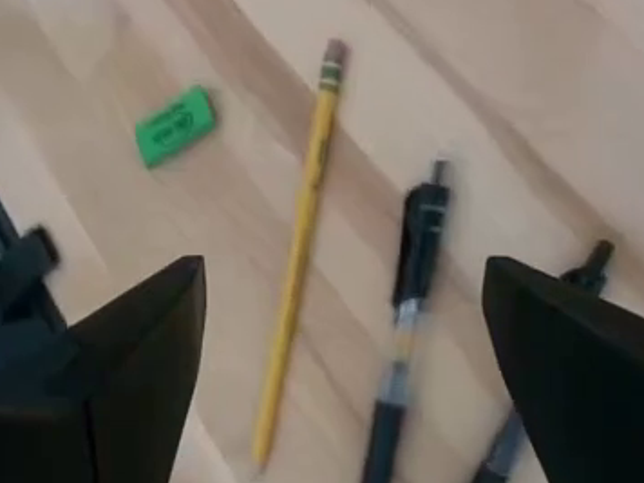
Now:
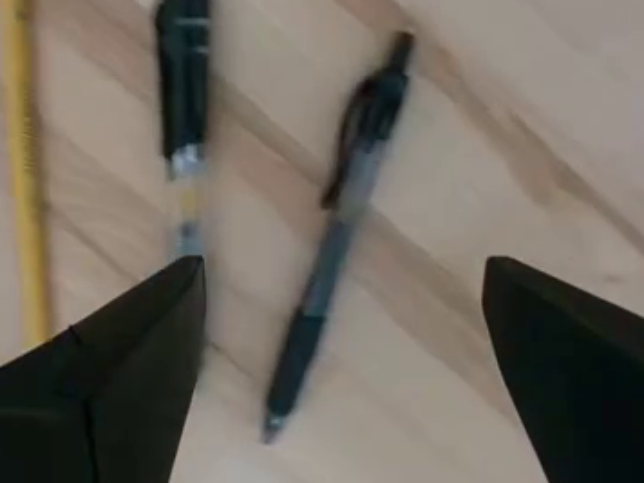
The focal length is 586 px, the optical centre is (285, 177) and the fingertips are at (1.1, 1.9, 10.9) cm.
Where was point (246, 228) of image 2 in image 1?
[450, 383]
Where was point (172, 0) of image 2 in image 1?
[421, 191]
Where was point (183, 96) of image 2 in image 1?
[416, 261]
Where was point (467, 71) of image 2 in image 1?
out of view
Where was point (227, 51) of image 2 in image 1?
[455, 233]
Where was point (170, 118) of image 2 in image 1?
[403, 276]
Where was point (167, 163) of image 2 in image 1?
[394, 311]
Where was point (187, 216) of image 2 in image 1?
[401, 355]
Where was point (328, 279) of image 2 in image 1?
[510, 443]
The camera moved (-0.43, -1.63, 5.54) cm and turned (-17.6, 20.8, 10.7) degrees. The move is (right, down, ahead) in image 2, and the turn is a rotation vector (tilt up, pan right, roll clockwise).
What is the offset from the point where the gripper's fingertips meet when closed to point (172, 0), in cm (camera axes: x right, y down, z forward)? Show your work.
Match in image 1: (421, 191)
Lens distortion: small
With the camera's turn undone = (421, 191) rotated by (17.6, -20.8, -10.7) degrees = (189, 0)
Disparity in x = 189 − 172 = 17 px
Pixels from centre = 189 − 285 = -96 px
Depth = (focal length × move right − pixels from centre × move ahead) ÷ disparity = (586 × (-0.43) − (-96) × 5.54) ÷ 17 = (-251.98 − (-531.84)) ÷ 17 = 279.86 ÷ 17 = 16.5 cm
Right of the camera = (x − centre x) × depth ÷ focal length = (172 − 285) × 16.5 ÷ 586 = -3.2 cm
Down from the camera = (y − centre y) × depth ÷ focal length = (0 − 177) × 16.5 ÷ 586 = -5.0 cm
From the fingertips = (right, down, depth) − fingertips = (-3.2, -5.0, 16.5) − (1.1, 1.9, 10.9) = (-4.3, -6.9, 5.6) cm
Between the fingers? no
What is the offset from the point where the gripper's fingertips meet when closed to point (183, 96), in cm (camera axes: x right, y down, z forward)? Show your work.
Match in image 1: (416, 261)
Lens distortion: small
With the camera's turn undone = (416, 261) rotated by (17.6, -20.8, -10.7) degrees = (196, 73)
Disparity in y = 73 − 96 = -23 px
Pixels from centre = 73 − 177 = -104 px
Depth = (focal length × move down − pixels from centre × move ahead) ÷ disparity = (586 × (-1.63) − (-104) × 5.54) ÷ (-23) = (-955.18 − (-576.16)) ÷ (-23) = -379.02 ÷ (-23) = 16.5 cm
Right of the camera = (x − centre x) × depth ÷ focal length = (183 − 285) × 16.5 ÷ 586 = -2.9 cm
Down from the camera = (y − centre y) × depth ÷ focal length = (96 − 177) × 16.5 ÷ 586 = -2.3 cm
From the fingertips = (right, down, depth) − fingertips = (-2.9, -2.3, 16.5) − (1.1, 1.9, 10.9) = (-4.0, -4.2, 5.6) cm
Between the fingers? no
